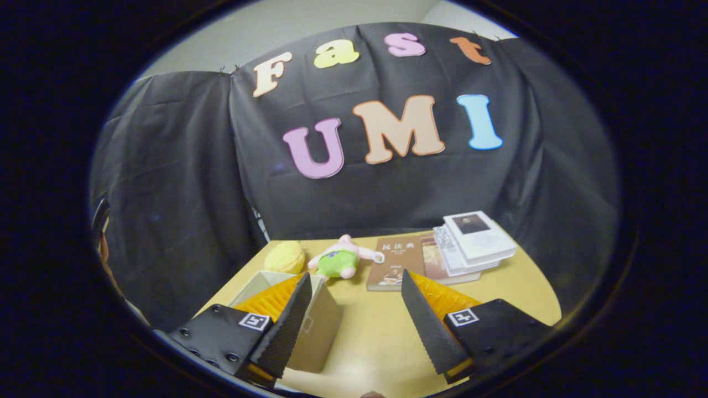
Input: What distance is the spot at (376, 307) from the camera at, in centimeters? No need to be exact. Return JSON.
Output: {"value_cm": 43}
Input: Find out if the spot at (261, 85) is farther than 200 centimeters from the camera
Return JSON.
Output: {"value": false}
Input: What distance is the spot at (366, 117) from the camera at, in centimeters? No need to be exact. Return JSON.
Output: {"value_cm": 74}
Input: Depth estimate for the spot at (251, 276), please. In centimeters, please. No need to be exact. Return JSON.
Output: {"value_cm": 64}
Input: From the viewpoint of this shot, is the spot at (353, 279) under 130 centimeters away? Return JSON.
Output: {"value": true}
